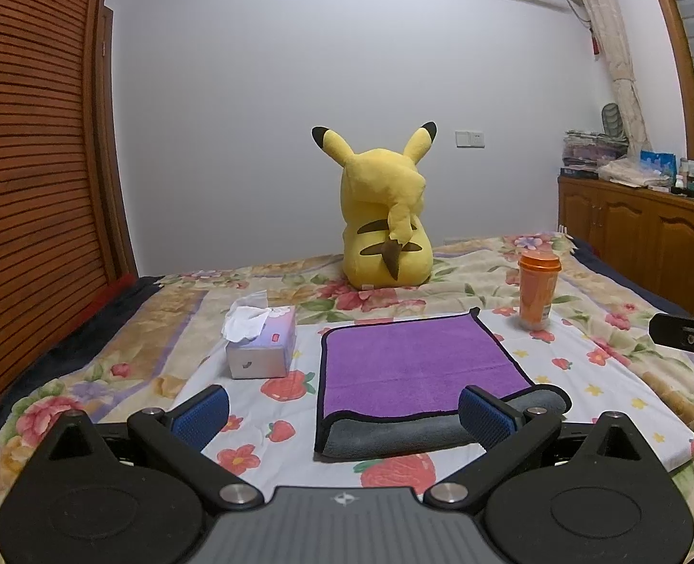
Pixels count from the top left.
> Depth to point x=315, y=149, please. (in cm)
approx. 178.4 centimeters
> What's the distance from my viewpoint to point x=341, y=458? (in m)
approx. 0.356 meters
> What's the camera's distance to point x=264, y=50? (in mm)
approx. 1586 millimeters
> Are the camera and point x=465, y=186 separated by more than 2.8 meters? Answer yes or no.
no
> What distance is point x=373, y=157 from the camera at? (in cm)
approx. 85.6 centimeters
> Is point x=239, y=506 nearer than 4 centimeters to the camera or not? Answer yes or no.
no
